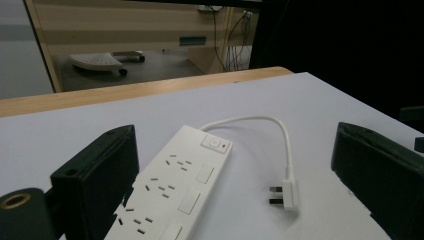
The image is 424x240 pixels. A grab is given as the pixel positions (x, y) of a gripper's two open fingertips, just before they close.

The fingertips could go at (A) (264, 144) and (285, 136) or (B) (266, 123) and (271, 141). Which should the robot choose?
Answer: A

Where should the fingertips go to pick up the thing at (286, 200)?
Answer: [[265, 140], [279, 133]]

